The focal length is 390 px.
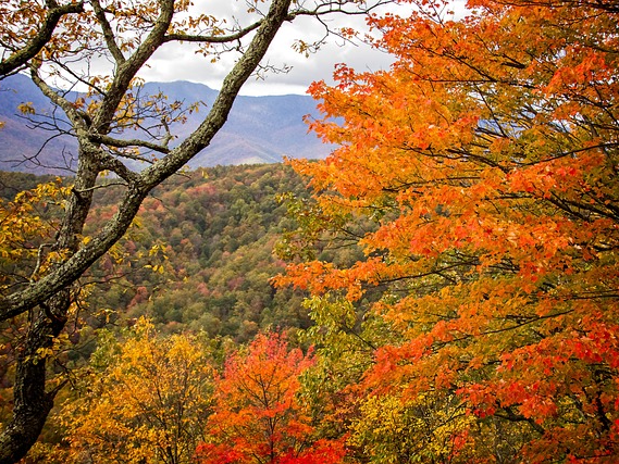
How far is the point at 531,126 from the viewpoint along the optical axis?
4387mm

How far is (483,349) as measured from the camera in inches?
169

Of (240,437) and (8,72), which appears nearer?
(8,72)

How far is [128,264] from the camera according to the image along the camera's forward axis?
4463 mm

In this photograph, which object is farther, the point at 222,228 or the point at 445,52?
the point at 222,228

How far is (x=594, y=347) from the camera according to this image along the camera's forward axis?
2.93 metres

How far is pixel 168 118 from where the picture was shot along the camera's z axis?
4.15 metres

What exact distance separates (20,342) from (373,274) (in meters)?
3.49

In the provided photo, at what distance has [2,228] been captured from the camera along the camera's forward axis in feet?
11.6

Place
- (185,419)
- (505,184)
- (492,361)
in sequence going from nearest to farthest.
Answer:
(505,184), (492,361), (185,419)

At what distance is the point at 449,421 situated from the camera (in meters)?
7.60

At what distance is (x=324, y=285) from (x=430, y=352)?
152 cm

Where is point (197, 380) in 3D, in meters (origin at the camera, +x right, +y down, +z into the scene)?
(-4.09, 5.46, 14.48)

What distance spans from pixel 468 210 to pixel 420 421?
6.37m

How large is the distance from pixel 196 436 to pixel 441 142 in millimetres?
16176

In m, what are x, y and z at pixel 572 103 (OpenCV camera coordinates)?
(2.34, -1.14, 3.42)

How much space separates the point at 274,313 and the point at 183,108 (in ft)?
137

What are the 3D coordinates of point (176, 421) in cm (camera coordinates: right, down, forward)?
(-420, 601, 1256)

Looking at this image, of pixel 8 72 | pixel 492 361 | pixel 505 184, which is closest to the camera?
pixel 8 72

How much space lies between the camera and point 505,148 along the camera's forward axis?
4287mm

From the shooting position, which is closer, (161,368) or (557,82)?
(557,82)

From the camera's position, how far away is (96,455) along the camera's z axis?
1258cm

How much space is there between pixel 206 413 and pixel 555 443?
16831mm
